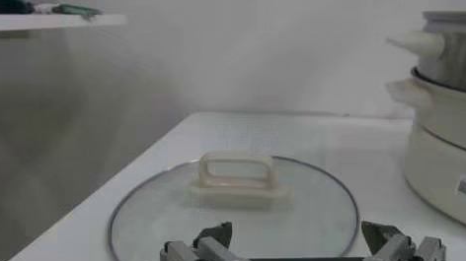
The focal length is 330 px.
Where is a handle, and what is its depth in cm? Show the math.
Location: (211, 180)
Opposite edges: (237, 187), (238, 152)
Size in pixels = √((238 − 237)² + (187 − 152)²) = 35 px
True size ≈ 4.3 cm
Depth = focal length × true size ÷ size in pixels = 330 × 4.3 ÷ 35 = 40.5 cm
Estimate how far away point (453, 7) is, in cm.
63.0
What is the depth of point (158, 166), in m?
0.507
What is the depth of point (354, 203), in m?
0.398
